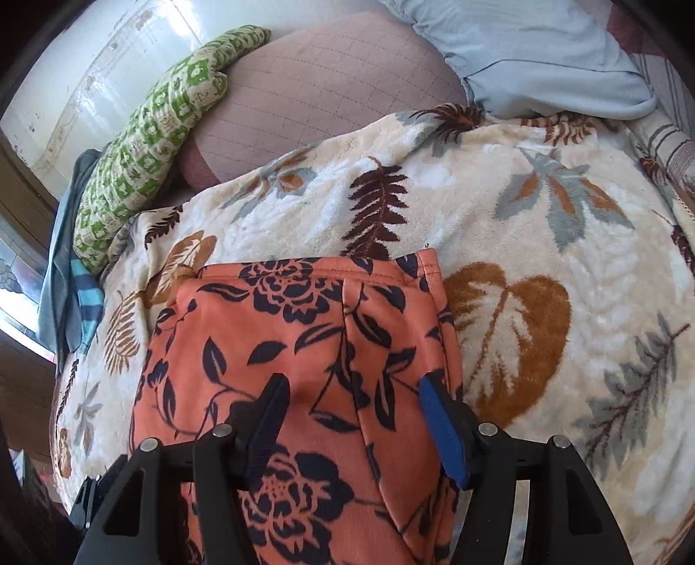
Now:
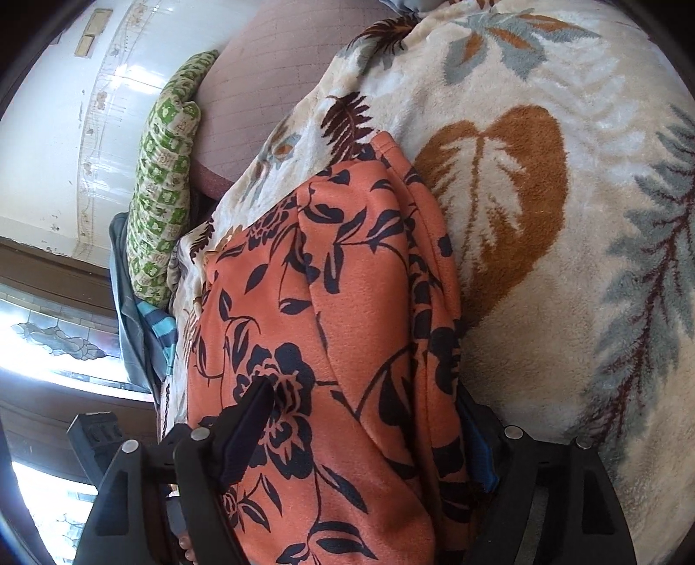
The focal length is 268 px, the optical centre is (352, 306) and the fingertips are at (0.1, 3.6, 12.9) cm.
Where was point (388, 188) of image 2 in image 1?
[439, 338]
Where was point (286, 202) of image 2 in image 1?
[325, 286]
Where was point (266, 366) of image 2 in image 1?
[278, 460]
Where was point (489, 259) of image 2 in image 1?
[482, 407]
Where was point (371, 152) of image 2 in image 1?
[413, 264]
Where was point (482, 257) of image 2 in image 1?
[477, 403]
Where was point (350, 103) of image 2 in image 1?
[388, 175]
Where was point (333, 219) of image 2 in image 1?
[382, 341]
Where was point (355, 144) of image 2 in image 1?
[381, 227]
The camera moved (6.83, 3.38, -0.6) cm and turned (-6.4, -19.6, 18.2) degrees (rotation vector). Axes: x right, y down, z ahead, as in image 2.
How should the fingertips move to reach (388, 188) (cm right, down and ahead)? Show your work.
Same point in image 1: (439, 338)
Lens distortion: small
Corrected for the turn = (439, 338) rotated by (6.4, 19.6, -18.2) degrees = (559, 260)
Shift in x = 559 - 388 = 171 px
Pixels from centre = 559 - 352 = 207 px
Depth = (focal length * move right - pixels from centre * move ahead) / shift = (268 * 6.83 - 207 * (-0.6)) / 171 = (1830.44 - (-124.2)) / 171 = 1954.64 / 171 = 11.4 cm
Right of the camera ~ 1.7 cm
Down from the camera ~ -5.4 cm
From the fingertips = (right, down, depth) - fingertips = (1.7, -5.4, 11.4) - (0.1, 3.6, 12.9) = (1.6, -9.0, -1.5) cm
Between the fingers? no
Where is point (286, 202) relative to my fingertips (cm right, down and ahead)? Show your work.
Same point in image 1: (325, 286)
Lens distortion: small
Corrected for the turn = (325, 286) rotated by (6.4, 19.6, -18.2) degrees = (407, 250)
Shift in x = 407 - 286 = 121 px
Pixels from centre = 407 - 352 = 55 px
Depth = (focal length * move right - pixels from centre * move ahead) / shift = (268 * 6.83 - 55 * (-0.6)) / 121 = (1830.44 - (-33)) / 121 = 1863.44 / 121 = 15.4 cm
Right of the camera ~ -4.1 cm
Down from the camera ~ -6.4 cm
From the fingertips = (right, down, depth) - fingertips = (-4.1, -6.4, 15.4) - (0.1, 3.6, 12.9) = (-4.2, -10.0, 2.5) cm
Between the fingers? no
